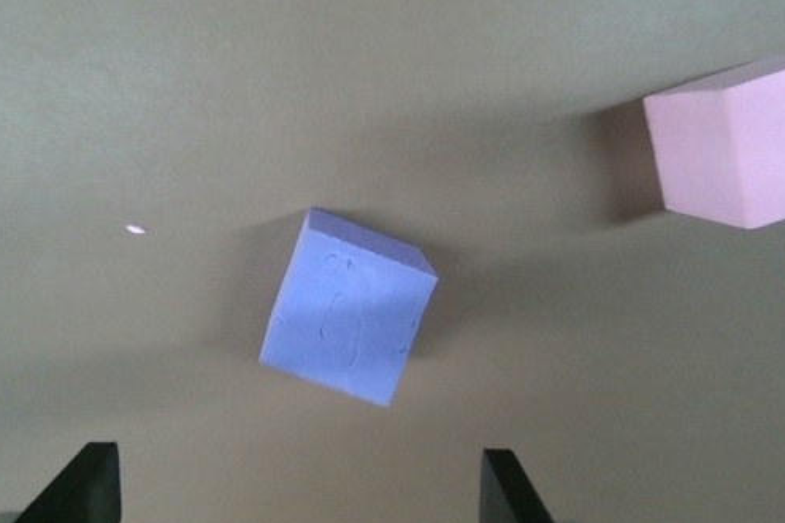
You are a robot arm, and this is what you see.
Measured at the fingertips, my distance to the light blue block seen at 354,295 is 98 millimeters.
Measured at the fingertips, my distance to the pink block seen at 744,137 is 217 millimeters.
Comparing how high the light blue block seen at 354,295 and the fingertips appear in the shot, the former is higher.
